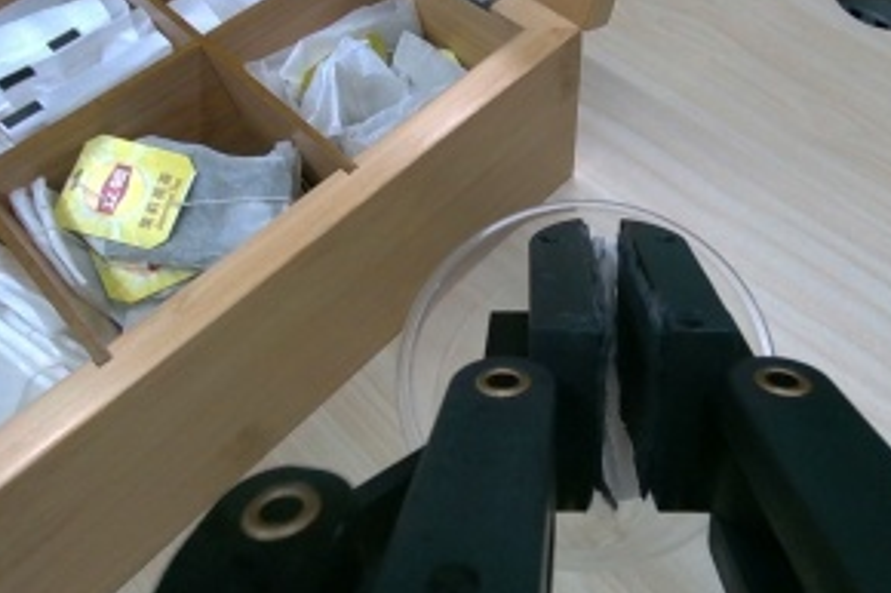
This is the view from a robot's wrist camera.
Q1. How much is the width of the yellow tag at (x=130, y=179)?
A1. 0.031 m

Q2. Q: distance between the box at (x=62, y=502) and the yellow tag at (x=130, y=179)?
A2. 0.083 m

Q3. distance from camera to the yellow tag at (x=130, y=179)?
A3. 0.184 m

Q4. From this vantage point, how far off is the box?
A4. 0.148 m

